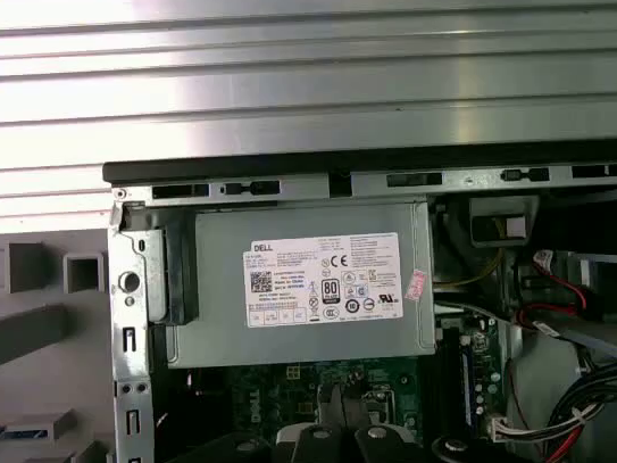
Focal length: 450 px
the spot at pixel [132, 315] depth (from camera) = 20.9 centimeters
the spot at pixel [199, 302] depth estimate = 22.2 centimeters
closer one (the spot at pixel [586, 454], the spot at pixel [578, 412]) = The spot at pixel [578, 412]
camera depth of the spot at pixel [301, 416] = 35.9 centimeters
depth at the spot at pixel [273, 379] = 36.1 centimeters
the spot at pixel [17, 22] depth estimate = 38.2 centimeters
